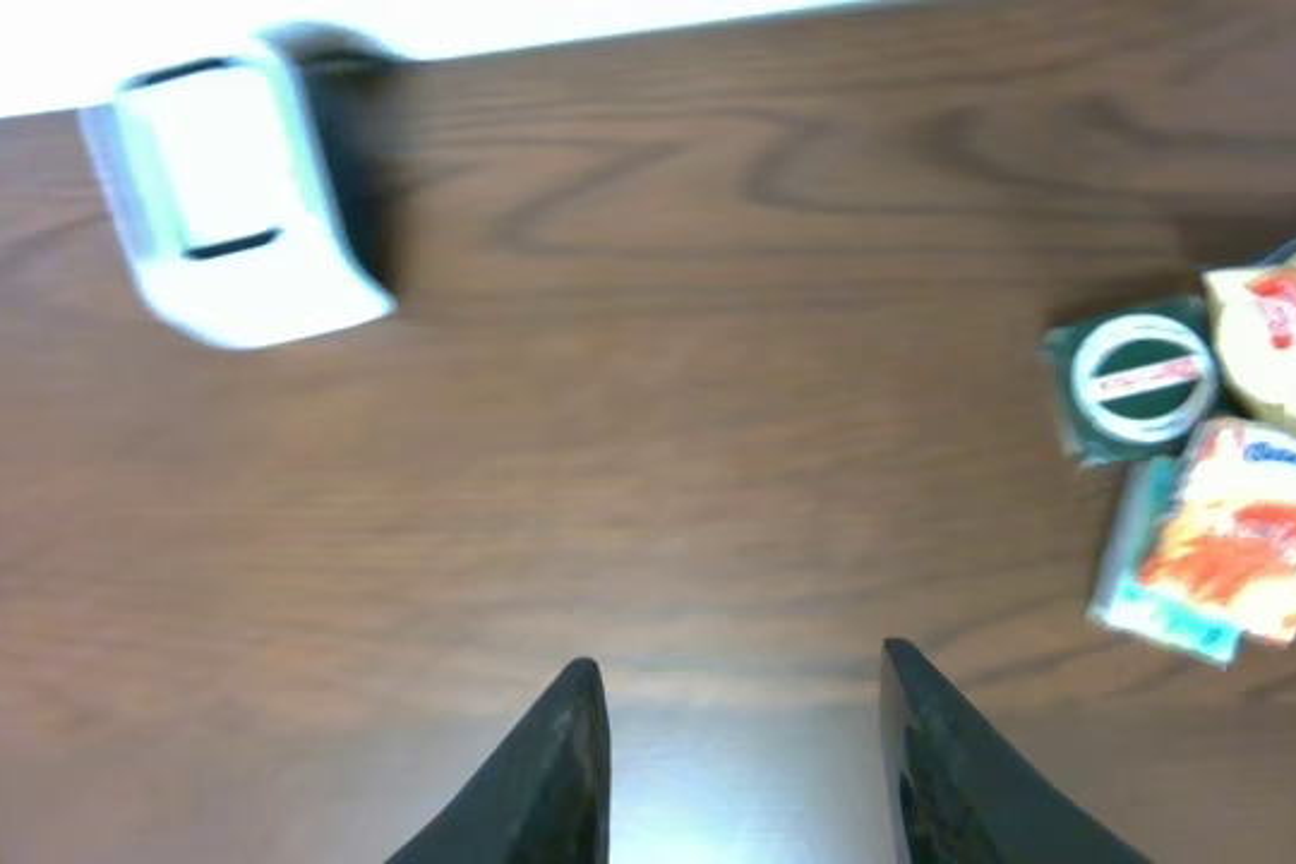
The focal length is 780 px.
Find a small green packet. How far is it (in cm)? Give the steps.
Pixel: (1129, 358)
Endpoints: (1121, 313), (1149, 455)
Size in pixels = sqrt((1149 - 1121)^2 + (455 - 313)^2) = 145 px
True size ≈ 6.3 cm
Depth = focal length * true size / size in pixels = 780 * 6.3 / 145 = 33.9 cm
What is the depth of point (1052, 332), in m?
0.37
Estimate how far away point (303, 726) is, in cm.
39.5
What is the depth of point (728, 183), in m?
0.41
